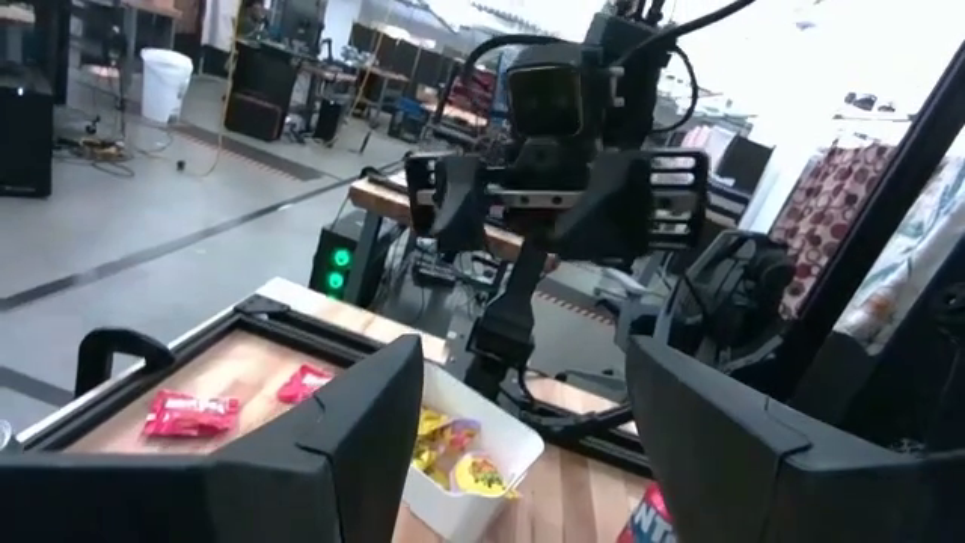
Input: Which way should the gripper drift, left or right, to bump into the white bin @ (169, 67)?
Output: Left.
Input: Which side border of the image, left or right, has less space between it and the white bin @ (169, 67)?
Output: Left.
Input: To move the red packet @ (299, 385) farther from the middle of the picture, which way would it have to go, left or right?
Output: Left.
